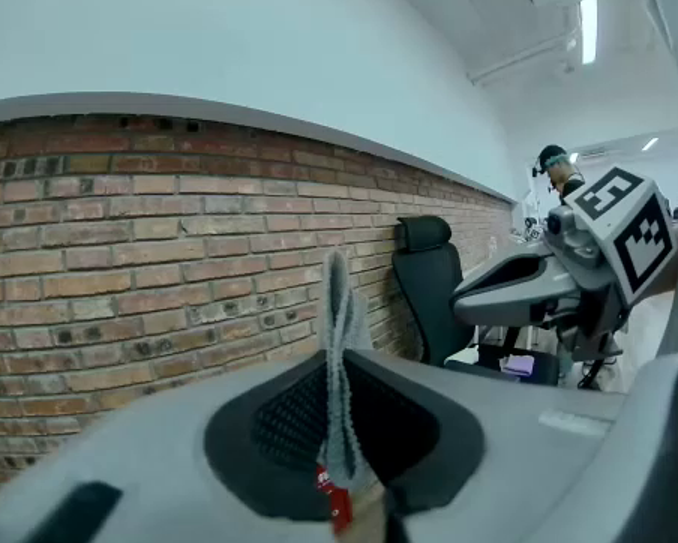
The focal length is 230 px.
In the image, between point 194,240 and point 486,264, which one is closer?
point 486,264

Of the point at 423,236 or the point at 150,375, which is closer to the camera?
the point at 150,375

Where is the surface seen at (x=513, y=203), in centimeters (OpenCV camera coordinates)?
(270.2, -97.2, 291.6)

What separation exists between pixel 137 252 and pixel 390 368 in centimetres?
61.9

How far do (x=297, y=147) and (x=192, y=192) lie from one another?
15.34 inches

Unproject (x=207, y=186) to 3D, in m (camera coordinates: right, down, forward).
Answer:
(-0.361, -0.227, 0.536)

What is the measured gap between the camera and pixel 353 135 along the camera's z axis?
69.3 cm

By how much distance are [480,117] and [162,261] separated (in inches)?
113.52

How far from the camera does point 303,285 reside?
0.747m

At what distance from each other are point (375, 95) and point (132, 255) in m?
1.019

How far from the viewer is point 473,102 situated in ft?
5.797

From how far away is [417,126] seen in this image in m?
0.973

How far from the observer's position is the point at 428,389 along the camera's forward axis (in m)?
0.073

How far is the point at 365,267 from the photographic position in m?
0.930

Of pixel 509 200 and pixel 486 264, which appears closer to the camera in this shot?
pixel 486 264

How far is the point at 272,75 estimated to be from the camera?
479mm

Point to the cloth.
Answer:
(336, 359)

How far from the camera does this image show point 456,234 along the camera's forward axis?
1.554 m
